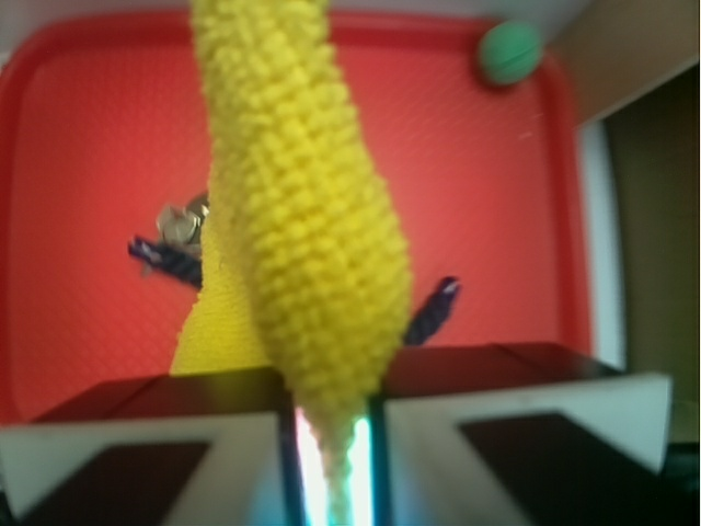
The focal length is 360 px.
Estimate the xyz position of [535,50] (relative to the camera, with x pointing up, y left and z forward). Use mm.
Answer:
(147, -137, 230)

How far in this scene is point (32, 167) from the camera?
22.0 centimetres

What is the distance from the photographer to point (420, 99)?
251mm

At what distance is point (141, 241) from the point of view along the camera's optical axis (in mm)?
222

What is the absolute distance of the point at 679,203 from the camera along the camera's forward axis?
199 millimetres

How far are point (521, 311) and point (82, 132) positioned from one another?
1.056 ft

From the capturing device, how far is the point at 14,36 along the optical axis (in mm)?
214

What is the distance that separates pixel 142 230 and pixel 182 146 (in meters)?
0.060

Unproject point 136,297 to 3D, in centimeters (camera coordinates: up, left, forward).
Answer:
(-1.8, 12.4, 22.3)

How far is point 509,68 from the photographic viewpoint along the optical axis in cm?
23.4

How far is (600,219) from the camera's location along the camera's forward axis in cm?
25.6

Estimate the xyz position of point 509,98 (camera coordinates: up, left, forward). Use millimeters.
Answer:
(126, -131, 259)

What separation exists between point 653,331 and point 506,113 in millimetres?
184

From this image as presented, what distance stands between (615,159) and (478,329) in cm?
15.8

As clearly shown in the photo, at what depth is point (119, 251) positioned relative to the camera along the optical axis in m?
0.224

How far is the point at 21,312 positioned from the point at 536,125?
37.7 centimetres

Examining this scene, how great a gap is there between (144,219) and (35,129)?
0.324 feet

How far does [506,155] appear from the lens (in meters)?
0.256
